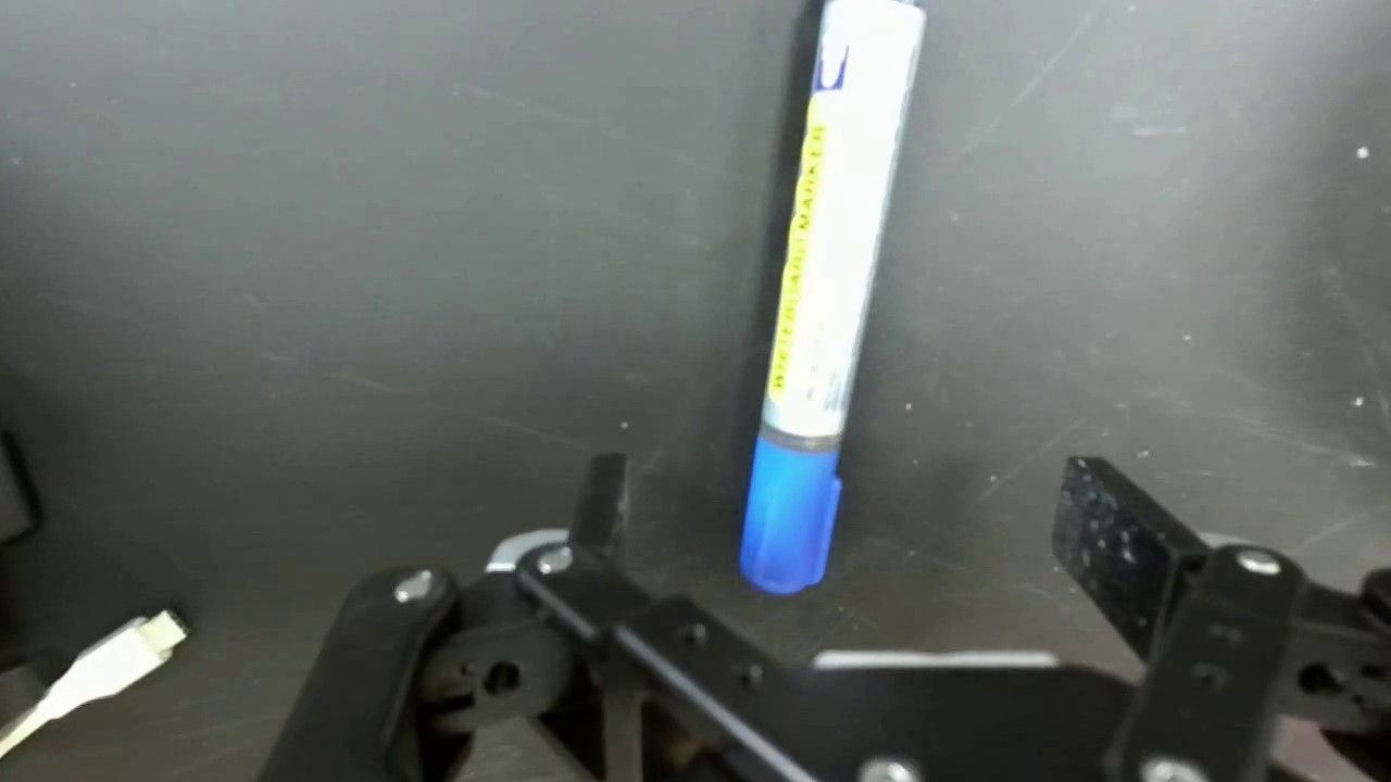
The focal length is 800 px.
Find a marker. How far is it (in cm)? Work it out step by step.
Position in the image: (837, 240)
Edge pixels: (781, 285), (869, 301)
Apparent size = √((869 − 781)² + (301 − 285)²) = 89 px
True size ≈ 1.8 cm
Distance = focal length × true size / apparent size = 800 × 1.8 / 89 = 16.2 cm
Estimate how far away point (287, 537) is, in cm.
18.2
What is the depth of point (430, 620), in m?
0.10
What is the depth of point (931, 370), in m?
0.18
